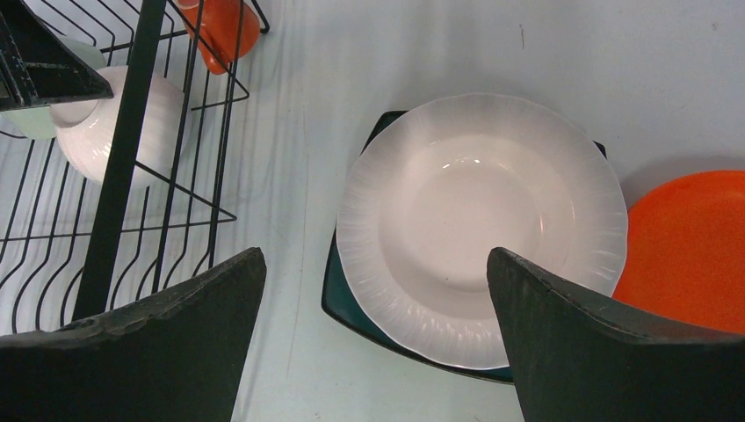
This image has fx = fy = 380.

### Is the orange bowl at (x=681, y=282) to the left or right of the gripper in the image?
Right

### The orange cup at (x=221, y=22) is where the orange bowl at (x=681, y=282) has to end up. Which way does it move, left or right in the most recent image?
Left

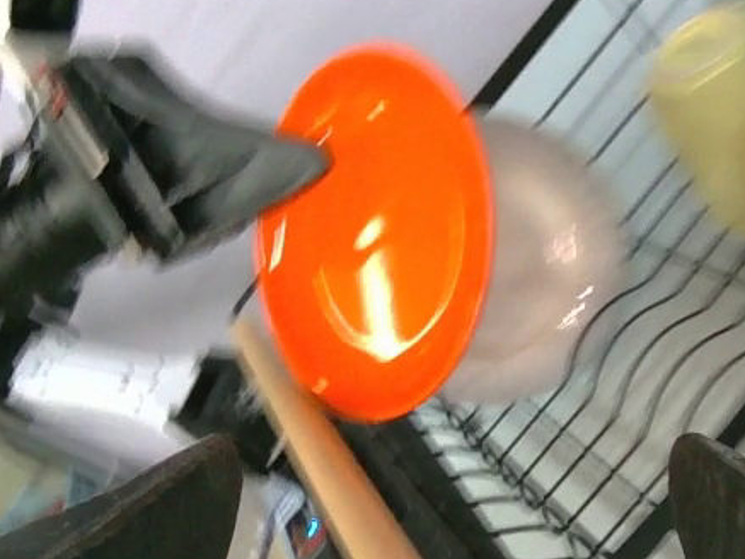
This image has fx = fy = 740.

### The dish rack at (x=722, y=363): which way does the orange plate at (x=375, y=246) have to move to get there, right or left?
Right

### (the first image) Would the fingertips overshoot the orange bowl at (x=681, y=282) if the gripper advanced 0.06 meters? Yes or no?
Yes

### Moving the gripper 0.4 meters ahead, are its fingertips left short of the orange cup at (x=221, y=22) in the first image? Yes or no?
No

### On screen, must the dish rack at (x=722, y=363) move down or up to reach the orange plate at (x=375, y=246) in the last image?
Up

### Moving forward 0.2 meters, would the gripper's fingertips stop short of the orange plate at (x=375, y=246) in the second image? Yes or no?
No

